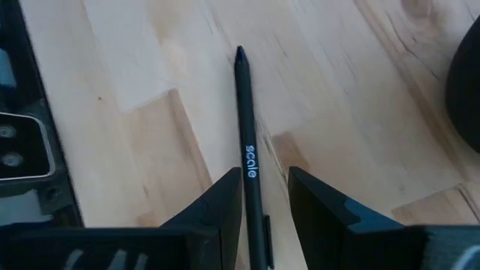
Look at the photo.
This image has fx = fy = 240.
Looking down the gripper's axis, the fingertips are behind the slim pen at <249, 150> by 3.3 cm.
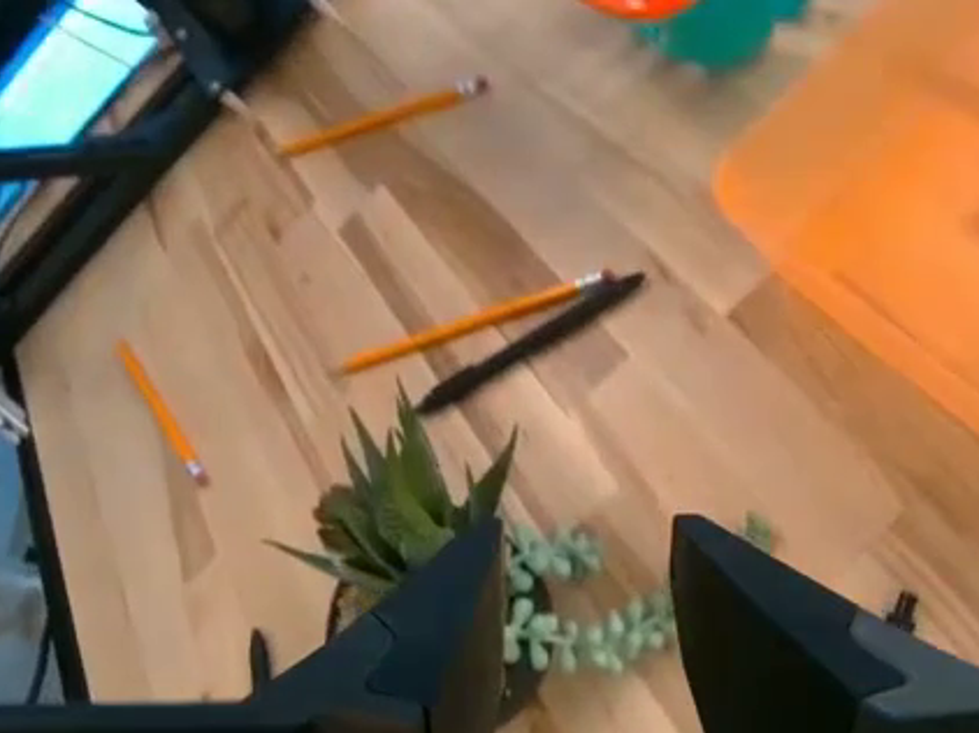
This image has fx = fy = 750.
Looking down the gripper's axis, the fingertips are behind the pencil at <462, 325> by 31.9 cm.
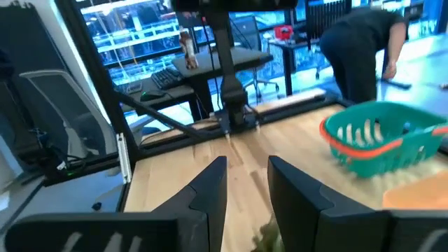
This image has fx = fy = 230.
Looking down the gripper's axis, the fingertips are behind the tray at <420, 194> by 22.5 cm.
